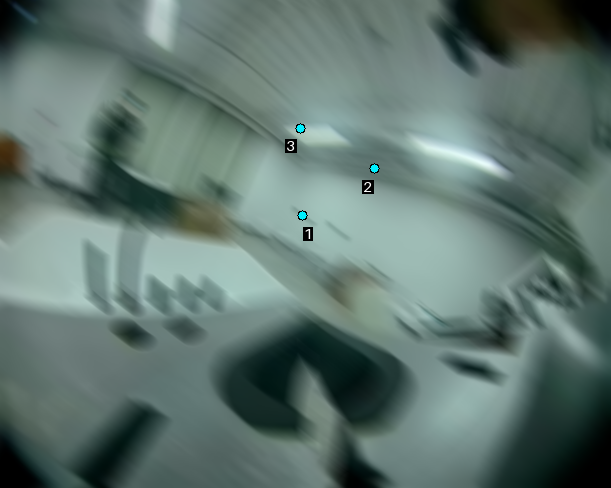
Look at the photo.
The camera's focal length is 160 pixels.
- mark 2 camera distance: 292 centimeters
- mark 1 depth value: 427 centimeters
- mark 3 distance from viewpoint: 303 centimeters
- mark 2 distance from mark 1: 217 centimeters
